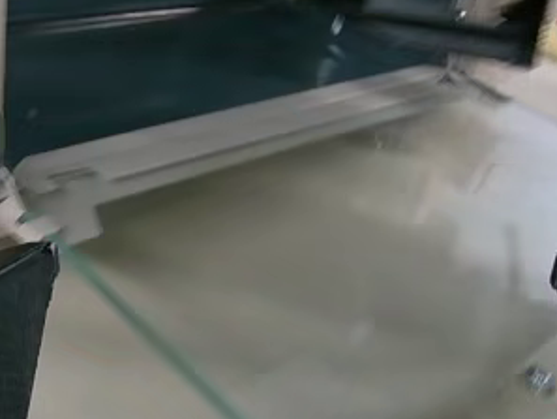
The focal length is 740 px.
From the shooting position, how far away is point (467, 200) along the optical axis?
1.143 feet

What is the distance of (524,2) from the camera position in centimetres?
32.3

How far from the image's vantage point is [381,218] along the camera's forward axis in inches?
12.71

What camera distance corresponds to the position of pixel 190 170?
0.246 meters

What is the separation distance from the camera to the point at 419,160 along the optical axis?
0.373 meters

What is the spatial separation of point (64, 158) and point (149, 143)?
29 mm

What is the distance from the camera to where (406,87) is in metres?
0.337

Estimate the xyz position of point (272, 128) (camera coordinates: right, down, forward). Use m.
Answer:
(-0.002, -0.029, 0.271)

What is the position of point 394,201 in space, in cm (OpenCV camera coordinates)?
(5.2, -0.3, 33.7)

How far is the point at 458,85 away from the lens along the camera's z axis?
0.361 metres

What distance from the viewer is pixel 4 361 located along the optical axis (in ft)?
0.263

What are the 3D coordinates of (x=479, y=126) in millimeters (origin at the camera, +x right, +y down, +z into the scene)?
(110, -46, 413)

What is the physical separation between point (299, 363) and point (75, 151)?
0.322 ft

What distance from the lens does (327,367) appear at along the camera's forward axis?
243 mm

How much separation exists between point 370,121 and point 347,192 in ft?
0.125
